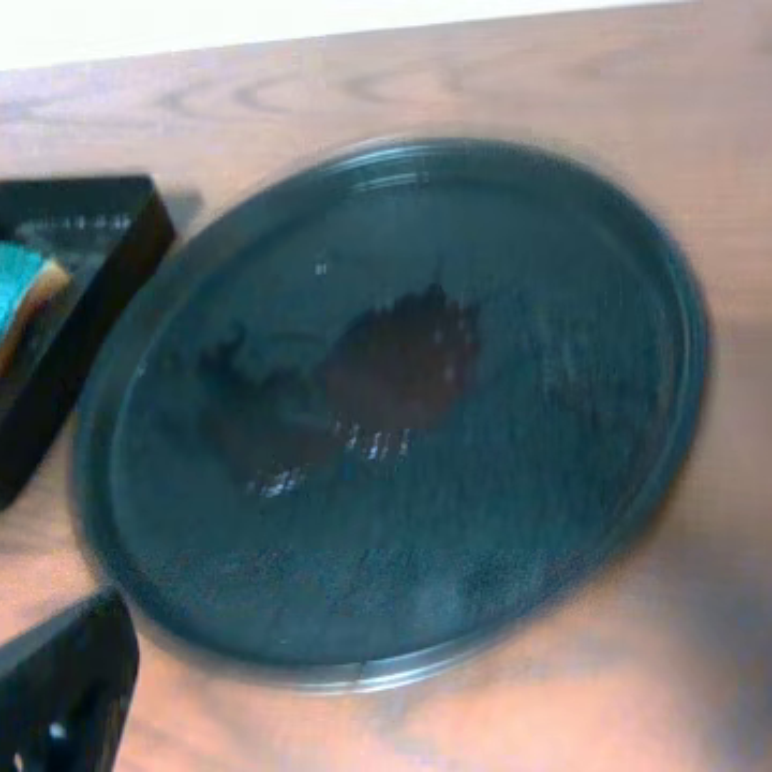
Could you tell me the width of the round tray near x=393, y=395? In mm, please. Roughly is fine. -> 342
